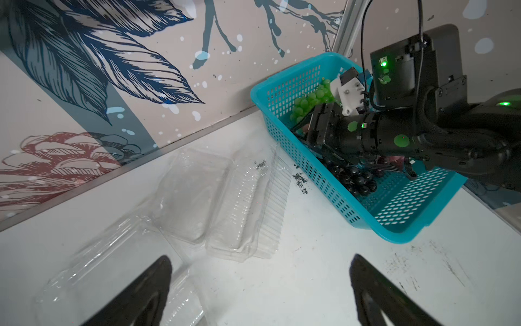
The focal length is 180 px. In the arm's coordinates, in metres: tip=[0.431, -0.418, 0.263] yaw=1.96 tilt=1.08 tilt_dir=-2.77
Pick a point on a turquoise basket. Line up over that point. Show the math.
Turquoise basket: pixel (406, 204)
Where the gripper would land: (256, 286)
Error right in the picture ≈ 0.248 m
Error up in the picture ≈ 0.102 m
Picture right, in the arm's axes = (cos(yaw), sin(yaw)) = (cos(1.96), sin(1.96)) = (-0.379, 0.925)
Picture up, in the arm's axes = (-sin(yaw), cos(yaw)) = (-0.925, -0.379)
Move = error right * picture right + error up * picture up = 0.248 * (-0.379, 0.925) + 0.102 * (-0.925, -0.379) = (-0.188, 0.191) m
New position = tip + move = (0.431, -0.418) + (-0.188, 0.191) = (0.243, -0.227) m
Length of the move = sqrt((-0.188)^2 + 0.191^2) = 0.268 m
Lined up already (within 0.02 m)? 0.268 >= 0.02, so no
